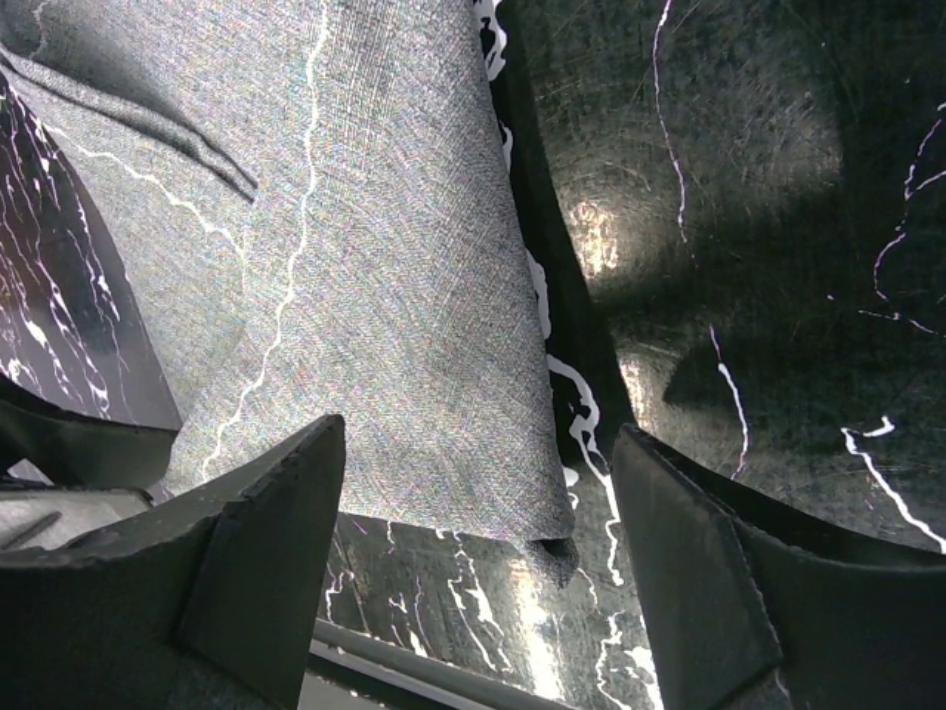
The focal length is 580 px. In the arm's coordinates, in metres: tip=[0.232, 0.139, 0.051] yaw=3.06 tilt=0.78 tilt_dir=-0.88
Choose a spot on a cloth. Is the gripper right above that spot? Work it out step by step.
Cloth: pixel (290, 166)
Going straight down, the gripper lands at: (504, 415)
Error right in the image ≈ -0.088 m
Error up in the image ≈ 0.065 m
Image right, in the arm's axes = (cos(yaw), sin(yaw)) = (cos(3.06), sin(3.06)) = (-0.997, 0.082)
Image up, in the arm's axes = (-sin(yaw), cos(yaw)) = (-0.082, -0.997)
Move = error right × image right + error up × image up = -0.088 × (-0.997, 0.082) + 0.065 × (-0.082, -0.997) = (0.082, -0.072) m
New position = tip + move = (0.232, 0.139) + (0.082, -0.072) = (0.314, 0.067) m
Length of the move = √(0.082² + (-0.072)²) = 0.109 m
Lined up (within 0.02 m)? 0.109 ≥ 0.02, so no
